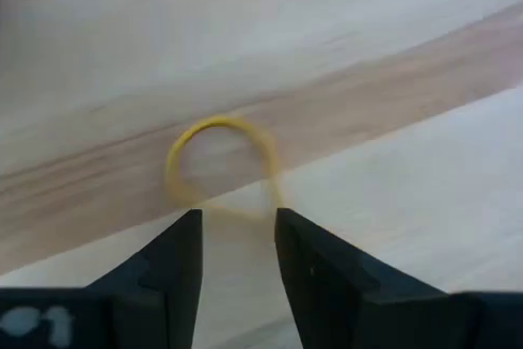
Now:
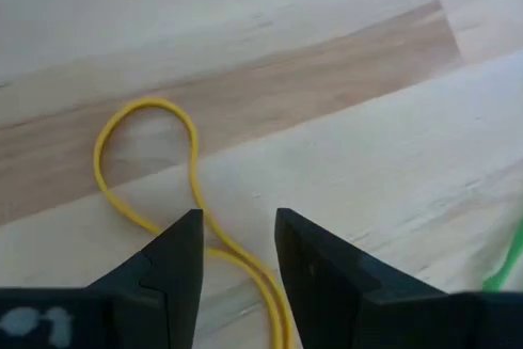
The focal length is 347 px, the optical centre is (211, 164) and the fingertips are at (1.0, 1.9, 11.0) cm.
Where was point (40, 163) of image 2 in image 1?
[122, 182]
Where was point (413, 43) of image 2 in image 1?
[508, 44]
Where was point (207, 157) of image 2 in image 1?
[285, 173]
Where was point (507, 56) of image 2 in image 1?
out of view
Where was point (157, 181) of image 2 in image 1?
[231, 200]
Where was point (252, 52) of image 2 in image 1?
[333, 64]
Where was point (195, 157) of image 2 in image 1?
[274, 173]
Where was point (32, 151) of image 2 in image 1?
[116, 170]
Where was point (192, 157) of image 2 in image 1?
[270, 173]
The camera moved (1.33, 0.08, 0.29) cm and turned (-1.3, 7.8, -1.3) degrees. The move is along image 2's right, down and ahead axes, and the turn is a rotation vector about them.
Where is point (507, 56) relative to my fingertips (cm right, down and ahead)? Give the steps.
Same point in image 1: out of view, so can't triangulate
Depth ≈ 14.6 cm
Right of the camera ≈ 12.6 cm
Down from the camera ≈ -4.6 cm
From the fingertips = (right, down, depth) − fingertips = (12.6, -4.6, 14.6) − (1.0, 1.9, 11.0) = (11.6, -6.5, 3.6) cm
Between the fingers? no
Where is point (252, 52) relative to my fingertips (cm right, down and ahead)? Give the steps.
Same point in image 1: (333, 64)
Lens distortion: small
Without the rotation = (333, 64) rotated by (1.3, -7.8, 1.3) degrees = (285, 62)
Shift in x = 285 − 252 = 33 px
Pixels from centre = 285 − 211 = 74 px
Depth = (focal length × move right − pixels from centre × move ahead) ÷ shift = (347 × 1.33 − 74 × 0.29) ÷ 33 = (461.51 − 21.46) ÷ 33 = 440.05 ÷ 33 = 13.3 cm
Right of the camera = (x − centre x) × depth ÷ focal length = (252 − 211) × 13.3 ÷ 347 = 1.6 cm
Down from the camera = (y − centre y) × depth ÷ focal length = (52 − 164) × 13.3 ÷ 347 = -4.3 cm
From the fingertips = (right, down, depth) − fingertips = (1.6, -4.3, 13.3) − (1.0, 1.9, 11.0) = (0.6, -6.2, 2.3) cm
Between the fingers? no
